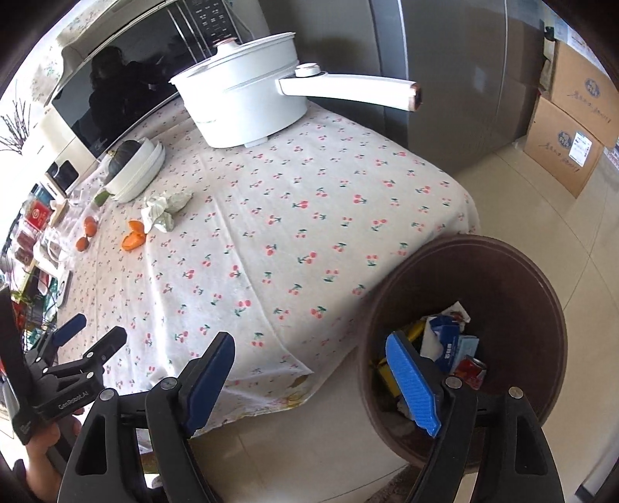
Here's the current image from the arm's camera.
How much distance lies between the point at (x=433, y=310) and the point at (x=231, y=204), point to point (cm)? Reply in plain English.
The distance from the point at (x=433, y=310) to the point at (x=231, y=204) is 37.1 centimeters.
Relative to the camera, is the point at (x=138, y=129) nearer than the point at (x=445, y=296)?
No.
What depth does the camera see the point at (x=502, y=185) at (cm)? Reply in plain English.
The point at (x=502, y=185) appears at a camera distance of 54.9 centimeters.
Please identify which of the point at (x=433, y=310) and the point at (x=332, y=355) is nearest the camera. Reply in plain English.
Of the point at (x=433, y=310) and the point at (x=332, y=355), nearest the camera position is the point at (x=332, y=355).
